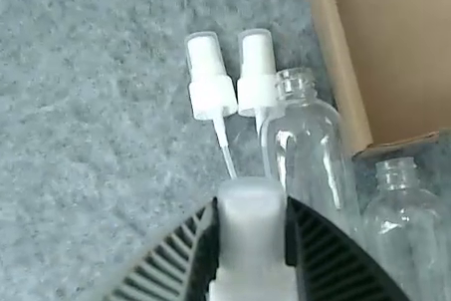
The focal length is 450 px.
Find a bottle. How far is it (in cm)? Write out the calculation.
Location: (305, 156)
Endpoints: (265, 167), (344, 153)
Size in pixels = √((344 - 265)² + (167 - 153)²) = 80 px
True size ≈ 4.3 cm
Depth = focal length × true size / size in pixels = 450 × 4.3 / 80 = 24.2 cm
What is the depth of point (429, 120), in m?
0.240
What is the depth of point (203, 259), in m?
0.112
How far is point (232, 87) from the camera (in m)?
0.241
